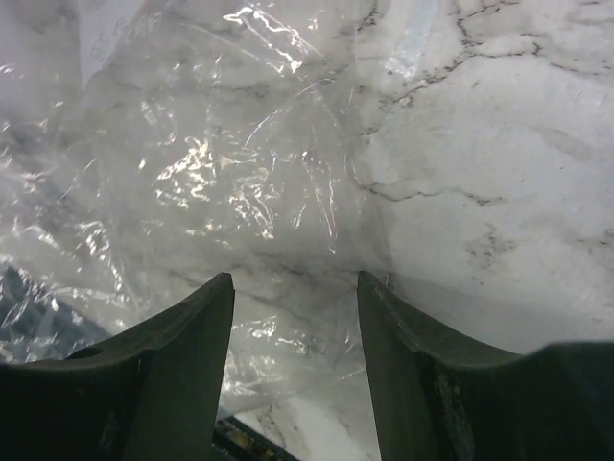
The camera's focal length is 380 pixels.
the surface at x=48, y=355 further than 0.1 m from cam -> yes
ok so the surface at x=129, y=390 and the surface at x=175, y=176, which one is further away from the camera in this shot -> the surface at x=175, y=176
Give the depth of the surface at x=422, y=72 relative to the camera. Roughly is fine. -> 0.13 m
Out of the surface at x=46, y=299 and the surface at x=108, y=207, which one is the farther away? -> the surface at x=46, y=299
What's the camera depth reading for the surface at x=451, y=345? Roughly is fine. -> 0.08 m
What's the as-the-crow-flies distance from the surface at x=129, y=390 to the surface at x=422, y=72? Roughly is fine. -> 0.13 m
